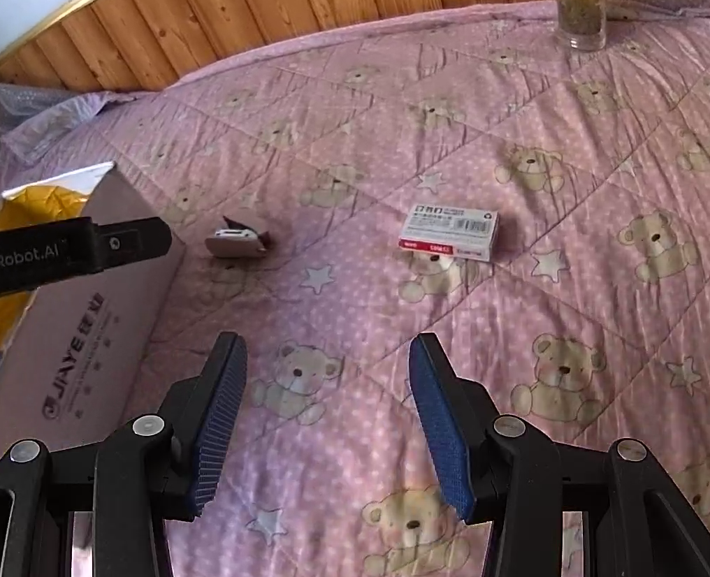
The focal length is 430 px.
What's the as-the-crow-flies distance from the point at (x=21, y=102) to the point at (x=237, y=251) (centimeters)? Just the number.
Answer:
72
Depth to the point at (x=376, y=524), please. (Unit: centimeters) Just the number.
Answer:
23
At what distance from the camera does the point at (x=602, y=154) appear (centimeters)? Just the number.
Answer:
32
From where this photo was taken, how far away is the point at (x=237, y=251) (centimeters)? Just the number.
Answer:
37
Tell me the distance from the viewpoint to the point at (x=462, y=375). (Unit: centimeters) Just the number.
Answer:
26
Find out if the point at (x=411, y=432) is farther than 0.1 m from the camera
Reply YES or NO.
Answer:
YES
